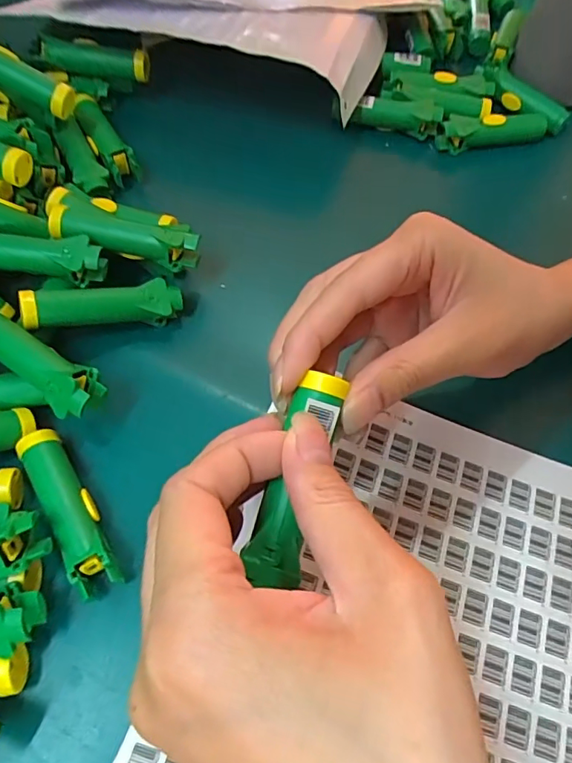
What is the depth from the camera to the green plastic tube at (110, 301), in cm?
27.4
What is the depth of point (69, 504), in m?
0.227
